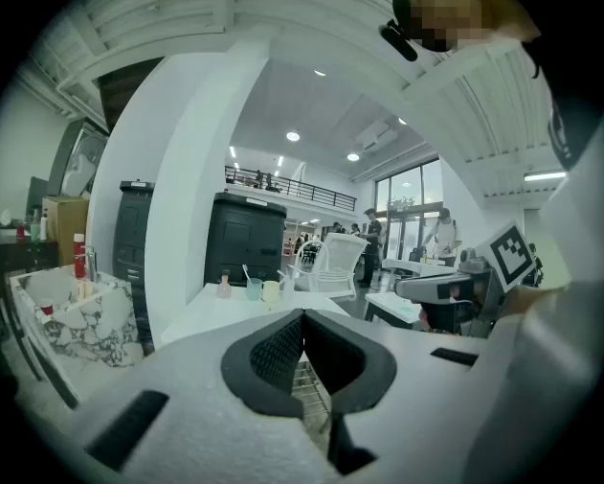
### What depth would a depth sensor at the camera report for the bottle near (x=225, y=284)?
Around 65 cm.

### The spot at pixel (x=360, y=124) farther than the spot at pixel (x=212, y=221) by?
Around 322 cm.

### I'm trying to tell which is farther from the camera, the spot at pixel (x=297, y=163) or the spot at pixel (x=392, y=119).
The spot at pixel (x=297, y=163).

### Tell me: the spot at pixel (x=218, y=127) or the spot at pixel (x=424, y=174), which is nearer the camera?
The spot at pixel (x=218, y=127).

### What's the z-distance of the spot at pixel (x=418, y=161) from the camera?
Around 408 cm.

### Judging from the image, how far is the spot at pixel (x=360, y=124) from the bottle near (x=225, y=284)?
Around 598 cm.

